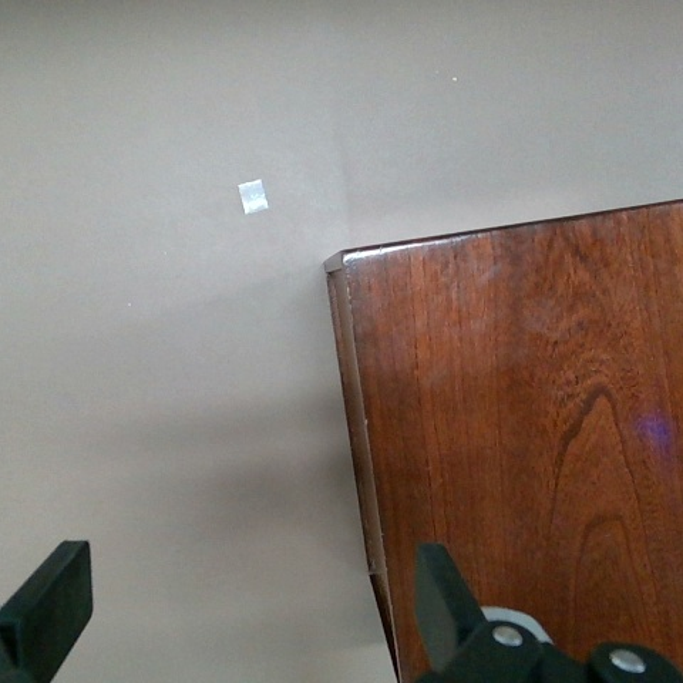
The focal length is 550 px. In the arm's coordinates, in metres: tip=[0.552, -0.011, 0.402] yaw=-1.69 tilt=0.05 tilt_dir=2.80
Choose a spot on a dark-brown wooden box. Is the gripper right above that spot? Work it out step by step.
Dark-brown wooden box: at (542, 370)
Going straight down, the gripper lands at: (283, 353)
Error right in the image: about 0.175 m
Error up in the image: about 0.017 m (as if seen from straight overhead; perspective puts the point's pixel below the landing spot)
Image right, in the arm's axes = (cos(yaw), sin(yaw)) = (cos(-1.69), sin(-1.69)) = (-0.119, -0.993)
Image up, in the arm's axes = (-sin(yaw), cos(yaw)) = (0.993, -0.119)
Move = error right * image right + error up * image up = 0.175 * (-0.119, -0.993) + 0.017 * (0.993, -0.119) = (-0.004, -0.176) m
Goal = tip + move = (0.552, -0.011) + (-0.004, -0.176) = (0.548, -0.187) m
Distance to move = sqrt((-0.004)^2 + (-0.176)^2) = 0.176 m
Lined up (within 0.02 m)? 0.176 >= 0.02, so no
